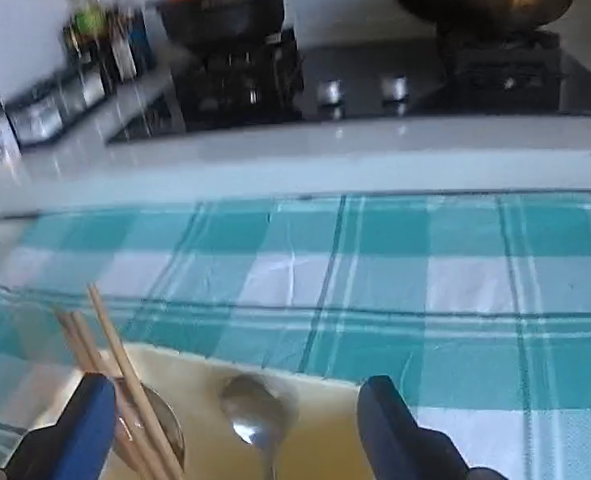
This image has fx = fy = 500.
<question>What's the camera's distance to point column 502, row 235? [centimetres] Round it.</question>
<answer>It's roughly 47 centimetres from the lens.</answer>
<question>Is point column 246, row 385 more distant from the camera than 10 centimetres?</question>
<answer>yes</answer>
<question>What's the front-to-back distance from point column 140, row 458 to point column 97, row 147, relative to the camera? [centimetres] Round it.</question>
<answer>I'd say 49 centimetres.</answer>
<question>Calculate the distance from point column 233, row 69 to point column 457, row 348. [centimetres] Round it.</question>
<answer>59 centimetres</answer>
<question>For the log: distance between point column 97, row 147 and point column 502, row 235? [centimetres] Round it.</question>
<answer>Somewhere around 57 centimetres.</answer>
<question>Between point column 457, row 348 and point column 406, row 66, which is at greater depth?</question>
<answer>Point column 406, row 66 is deeper.</answer>
<question>In this picture, how far from the camera is point column 233, row 69? [centimetres] Round it.</question>
<answer>Depth: 78 centimetres.</answer>
